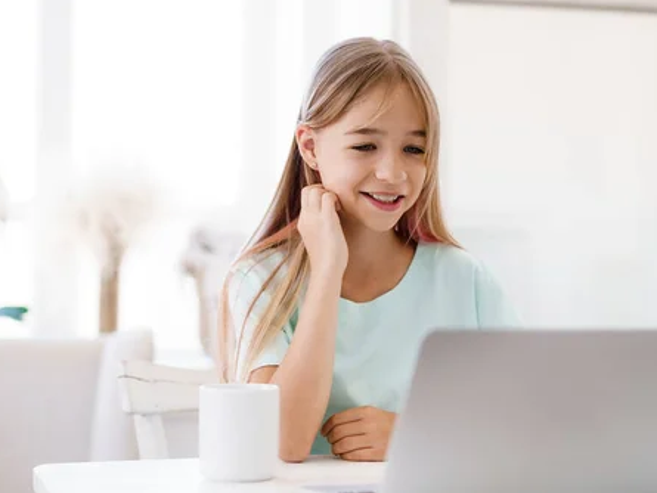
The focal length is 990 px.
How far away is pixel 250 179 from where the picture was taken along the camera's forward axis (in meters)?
3.52

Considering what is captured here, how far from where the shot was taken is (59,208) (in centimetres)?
302

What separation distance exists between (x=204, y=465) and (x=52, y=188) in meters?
2.53

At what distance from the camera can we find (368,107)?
1319 millimetres

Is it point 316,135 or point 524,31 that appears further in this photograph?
point 524,31

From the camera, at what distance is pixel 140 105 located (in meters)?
3.41

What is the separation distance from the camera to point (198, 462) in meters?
0.98

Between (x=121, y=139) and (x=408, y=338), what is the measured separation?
222 centimetres

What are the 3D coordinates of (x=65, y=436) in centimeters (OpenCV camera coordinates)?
(-61, 44, 230)

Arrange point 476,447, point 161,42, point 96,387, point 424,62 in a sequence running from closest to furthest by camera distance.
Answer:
point 476,447 < point 96,387 < point 424,62 < point 161,42

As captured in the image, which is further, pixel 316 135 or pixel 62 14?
pixel 62 14

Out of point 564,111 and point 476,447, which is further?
point 564,111

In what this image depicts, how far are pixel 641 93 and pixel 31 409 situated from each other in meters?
2.04

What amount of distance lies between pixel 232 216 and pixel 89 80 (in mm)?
674

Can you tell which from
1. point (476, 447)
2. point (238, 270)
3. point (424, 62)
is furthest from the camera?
point (424, 62)

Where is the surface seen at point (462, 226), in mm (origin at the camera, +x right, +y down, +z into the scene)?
(405, -60, 2980)

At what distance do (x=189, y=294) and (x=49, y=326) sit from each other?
47 centimetres

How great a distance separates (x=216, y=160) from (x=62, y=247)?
687 mm

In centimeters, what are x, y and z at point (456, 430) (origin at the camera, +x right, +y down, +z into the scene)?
(8, 12, 64)

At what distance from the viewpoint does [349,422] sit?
113 cm

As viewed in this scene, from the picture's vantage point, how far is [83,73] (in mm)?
3375

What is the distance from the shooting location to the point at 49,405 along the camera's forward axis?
90.8 inches

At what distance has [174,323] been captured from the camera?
3375 millimetres
